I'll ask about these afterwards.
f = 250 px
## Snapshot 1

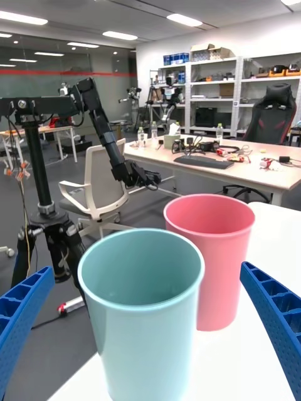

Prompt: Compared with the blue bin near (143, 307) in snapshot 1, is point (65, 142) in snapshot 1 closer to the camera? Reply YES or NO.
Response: NO.

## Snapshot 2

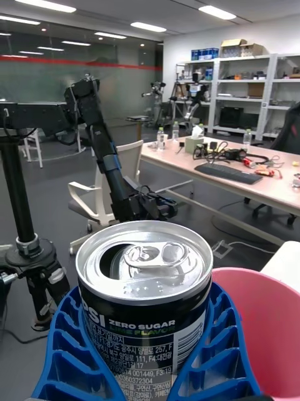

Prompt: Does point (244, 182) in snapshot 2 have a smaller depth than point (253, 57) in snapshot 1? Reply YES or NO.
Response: YES.

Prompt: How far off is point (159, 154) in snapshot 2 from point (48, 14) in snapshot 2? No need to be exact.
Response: 5.8 m.

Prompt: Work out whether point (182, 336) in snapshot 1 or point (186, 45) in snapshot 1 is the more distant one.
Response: Point (186, 45) in snapshot 1.

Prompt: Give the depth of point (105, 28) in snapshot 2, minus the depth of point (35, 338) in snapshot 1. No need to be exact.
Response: 5.1 m.

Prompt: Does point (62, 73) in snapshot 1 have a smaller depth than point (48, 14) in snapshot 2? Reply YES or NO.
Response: NO.

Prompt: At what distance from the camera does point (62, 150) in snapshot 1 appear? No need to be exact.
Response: 5.7 m.

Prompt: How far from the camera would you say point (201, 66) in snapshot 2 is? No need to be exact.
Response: 6.9 m.

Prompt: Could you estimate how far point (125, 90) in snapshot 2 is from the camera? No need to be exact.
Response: 7.4 m.

